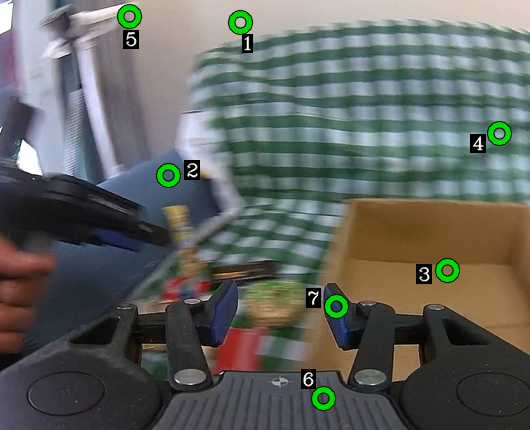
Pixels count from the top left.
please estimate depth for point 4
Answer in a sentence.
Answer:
It's roughly 0.49 m from the lens.
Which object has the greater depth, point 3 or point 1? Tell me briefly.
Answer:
Point 1, by depth.
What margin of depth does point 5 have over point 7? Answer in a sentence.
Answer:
It's 0.80 m farther away.
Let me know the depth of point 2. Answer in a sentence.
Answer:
The depth is 0.59 m.
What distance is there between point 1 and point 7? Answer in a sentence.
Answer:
It's about 0.94 m.
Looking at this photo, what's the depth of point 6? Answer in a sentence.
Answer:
Its depth is about 0.05 m.
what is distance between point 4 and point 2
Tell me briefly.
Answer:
Roughly 0.71 m.
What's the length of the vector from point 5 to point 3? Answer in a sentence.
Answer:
That's roughly 1.27 m.
